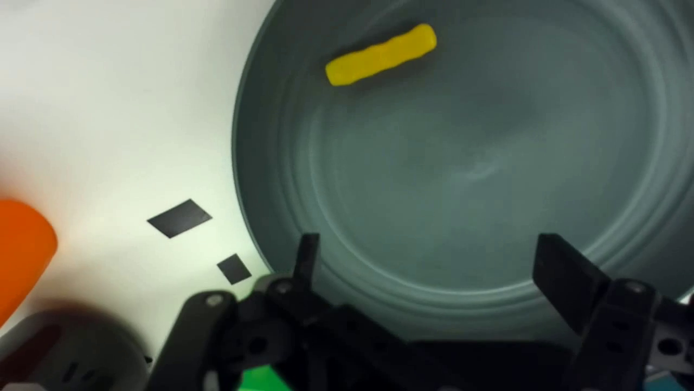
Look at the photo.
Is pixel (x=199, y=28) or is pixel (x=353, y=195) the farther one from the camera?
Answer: Pixel (x=353, y=195)
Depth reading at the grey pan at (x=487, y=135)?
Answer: 8.5 inches
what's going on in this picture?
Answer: a black gripper is over a big round grey dish with a short yellow stick in it, on a white surface with a few other things around the edges.
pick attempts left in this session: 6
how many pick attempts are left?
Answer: 6 pick attempts
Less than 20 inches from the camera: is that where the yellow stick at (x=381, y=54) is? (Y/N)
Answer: Y
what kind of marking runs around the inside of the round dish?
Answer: circular ridges or rings
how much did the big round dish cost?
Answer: can't tell from the photo
